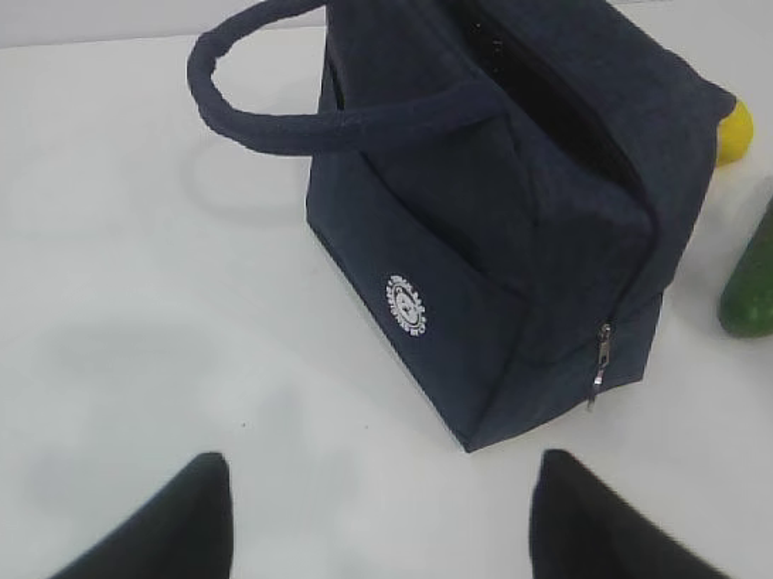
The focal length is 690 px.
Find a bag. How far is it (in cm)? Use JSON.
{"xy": [514, 152], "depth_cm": 22.4}
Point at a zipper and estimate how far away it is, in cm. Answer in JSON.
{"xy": [491, 34], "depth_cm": 24.6}
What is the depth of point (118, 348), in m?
0.36
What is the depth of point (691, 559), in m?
0.09
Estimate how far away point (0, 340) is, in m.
0.36
